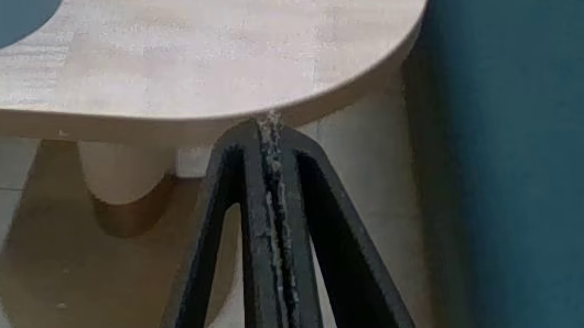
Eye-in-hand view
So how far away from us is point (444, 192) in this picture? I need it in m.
0.851
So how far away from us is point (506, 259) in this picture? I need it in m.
0.679
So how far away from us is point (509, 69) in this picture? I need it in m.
0.845
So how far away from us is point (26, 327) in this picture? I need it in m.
1.050
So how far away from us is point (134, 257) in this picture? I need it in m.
1.149
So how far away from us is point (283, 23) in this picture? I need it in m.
0.396
